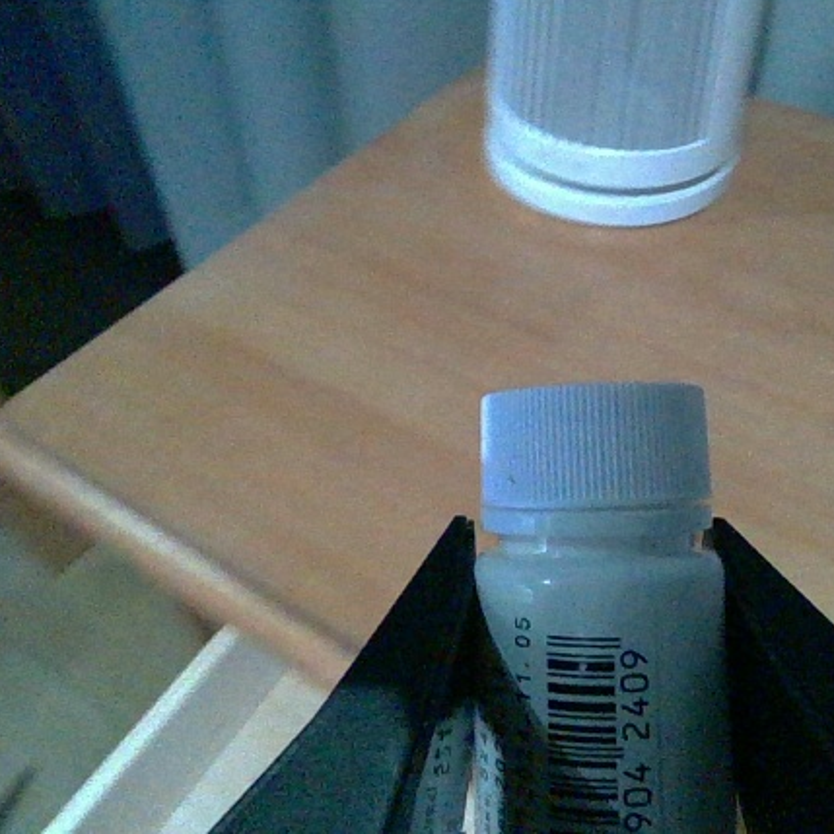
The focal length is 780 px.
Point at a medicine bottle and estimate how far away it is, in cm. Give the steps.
Pixel: (603, 712)
Endpoints: (483, 608), (722, 608)
Span in the image = 722 - 483 = 239 px
Real span ≈ 2.5 cm
Depth = focal length · real span / span in the image = 780 · 2.5 / 239 = 8.2 cm
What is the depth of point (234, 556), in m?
0.23
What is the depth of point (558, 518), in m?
0.08
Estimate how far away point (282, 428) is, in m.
0.27
